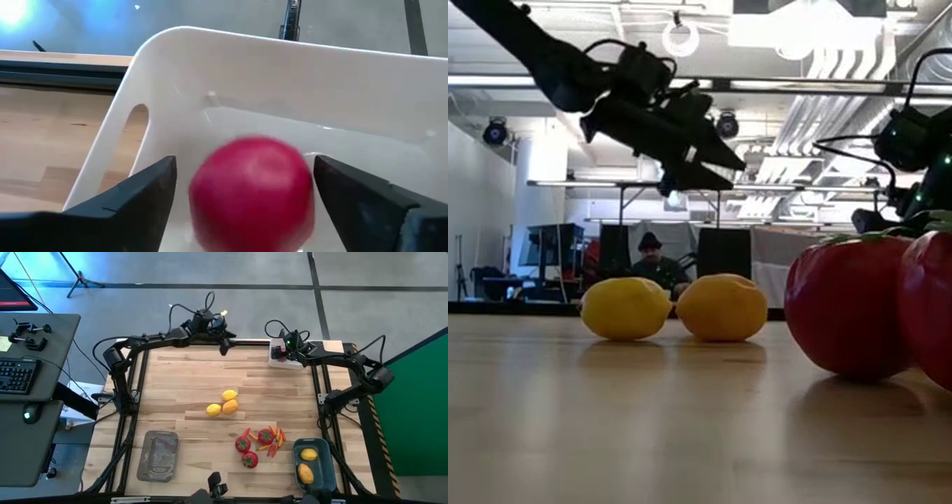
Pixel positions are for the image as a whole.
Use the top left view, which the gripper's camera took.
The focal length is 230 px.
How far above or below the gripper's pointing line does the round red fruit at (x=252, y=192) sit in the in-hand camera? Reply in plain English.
3 mm down in the wrist view.
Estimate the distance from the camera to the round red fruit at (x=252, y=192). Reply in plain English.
Around 95 mm.
